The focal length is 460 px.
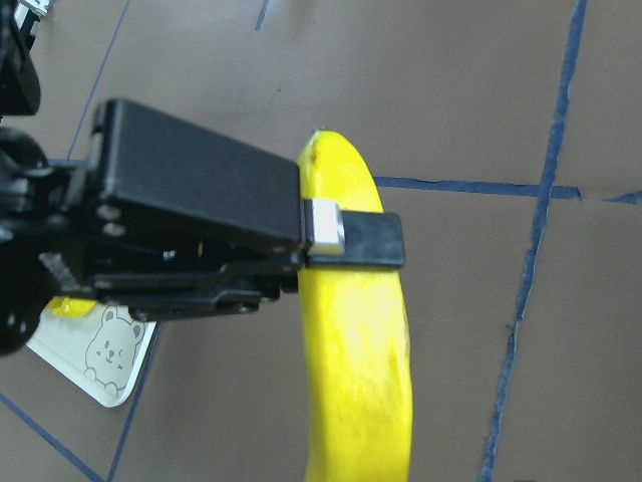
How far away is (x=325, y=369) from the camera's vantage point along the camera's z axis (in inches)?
6.23

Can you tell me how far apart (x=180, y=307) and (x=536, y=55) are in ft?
1.22

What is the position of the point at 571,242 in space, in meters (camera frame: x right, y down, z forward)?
(0.183, 0.002, 0.341)

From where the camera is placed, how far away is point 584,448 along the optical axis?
0.30 metres

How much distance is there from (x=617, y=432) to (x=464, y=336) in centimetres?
11.4

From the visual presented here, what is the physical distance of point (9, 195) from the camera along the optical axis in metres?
0.14

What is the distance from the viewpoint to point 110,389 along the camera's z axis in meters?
0.58

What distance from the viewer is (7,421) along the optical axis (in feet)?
2.29

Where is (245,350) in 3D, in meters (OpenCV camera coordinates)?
(-0.080, 0.116, 0.484)

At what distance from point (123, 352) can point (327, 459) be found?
0.51 metres

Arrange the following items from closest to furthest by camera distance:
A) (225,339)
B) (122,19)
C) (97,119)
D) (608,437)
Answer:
(97,119) < (608,437) < (225,339) < (122,19)

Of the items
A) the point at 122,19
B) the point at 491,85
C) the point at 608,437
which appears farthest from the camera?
the point at 122,19

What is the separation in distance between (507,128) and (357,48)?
0.21m

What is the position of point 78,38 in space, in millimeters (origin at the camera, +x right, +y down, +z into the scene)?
(-512, -422, 972)

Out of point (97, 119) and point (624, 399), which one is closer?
point (97, 119)

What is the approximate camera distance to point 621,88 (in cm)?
35.2

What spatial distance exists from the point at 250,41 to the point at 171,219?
572 millimetres

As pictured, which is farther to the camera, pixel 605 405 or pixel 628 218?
pixel 628 218

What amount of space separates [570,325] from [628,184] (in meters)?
0.11

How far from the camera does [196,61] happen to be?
69.4 cm

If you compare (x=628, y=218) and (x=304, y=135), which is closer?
(x=628, y=218)

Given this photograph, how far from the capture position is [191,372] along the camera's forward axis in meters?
0.52

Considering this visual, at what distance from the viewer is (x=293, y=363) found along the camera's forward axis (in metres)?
0.45
